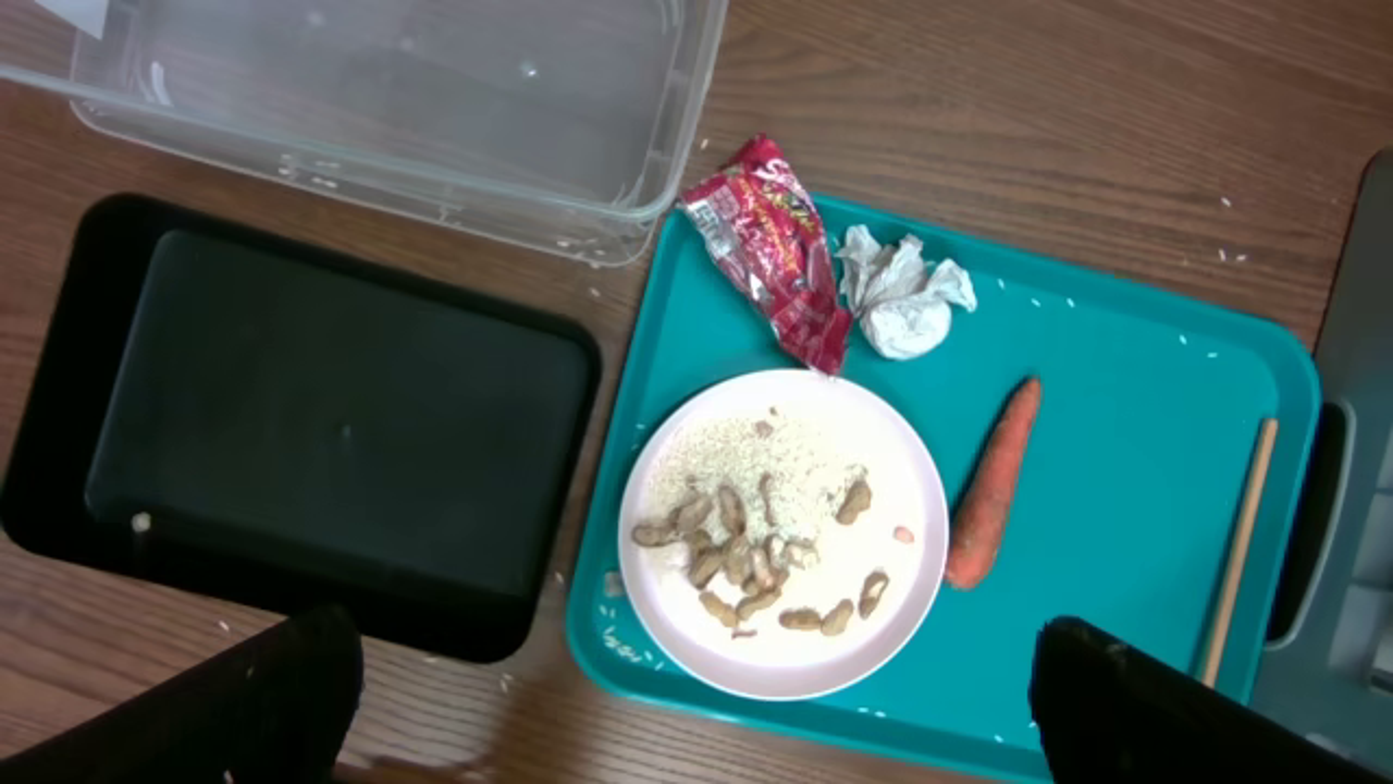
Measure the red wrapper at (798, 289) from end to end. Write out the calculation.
Physical span ~ 12.2 cm
Endpoints: (723, 168), (843, 360)
Span in the image = sqrt((843 - 723)**2 + (360 - 168)**2) = 226 px
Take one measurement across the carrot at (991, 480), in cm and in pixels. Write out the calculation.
Physical span ~ 12.2 cm
Endpoints: (961, 589), (1018, 388)
Span in the image = sqrt((1018 - 961)**2 + (589 - 388)**2) = 209 px
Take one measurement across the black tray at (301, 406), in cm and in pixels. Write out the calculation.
Physical span ~ 19.8 cm
Endpoints: (252, 603), (350, 259)
Span in the image = sqrt((350 - 252)**2 + (603 - 259)**2) = 358 px
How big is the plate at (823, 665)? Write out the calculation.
Physical span ~ 18.5 cm
Endpoints: (783, 371), (783, 700)
Span in the image = 700 - 371 = 329 px
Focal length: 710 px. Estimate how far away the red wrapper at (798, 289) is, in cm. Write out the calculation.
Distance = focal length * physical span / span in the image = 710 * 12.2 / 226 = 38.3 cm
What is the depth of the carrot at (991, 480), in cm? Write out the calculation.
Distance = focal length * physical span / span in the image = 710 * 12.2 / 209 = 41.4 cm
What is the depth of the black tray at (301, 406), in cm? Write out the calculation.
Distance = focal length * physical span / span in the image = 710 * 19.8 / 358 = 39.3 cm
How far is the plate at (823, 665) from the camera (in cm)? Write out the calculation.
Distance = focal length * physical span / span in the image = 710 * 18.5 / 329 = 39.9 cm
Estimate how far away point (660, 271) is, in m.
0.397
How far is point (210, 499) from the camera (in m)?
0.392
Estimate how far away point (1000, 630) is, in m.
0.425
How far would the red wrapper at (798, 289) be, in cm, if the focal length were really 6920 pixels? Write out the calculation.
Distance = focal length * physical span / span in the image = 6920 * 12.2 / 226 = 373.6 cm
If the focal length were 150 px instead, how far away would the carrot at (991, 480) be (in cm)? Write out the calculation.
Distance = focal length * physical span / span in the image = 150 * 12.2 / 209 = 8.8 cm
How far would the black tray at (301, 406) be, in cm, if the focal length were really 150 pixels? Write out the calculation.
Distance = focal length * physical span / span in the image = 150 * 19.8 / 358 = 8.3 cm
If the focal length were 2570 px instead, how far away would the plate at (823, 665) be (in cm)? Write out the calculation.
Distance = focal length * physical span / span in the image = 2570 * 18.5 / 329 = 144.5 cm
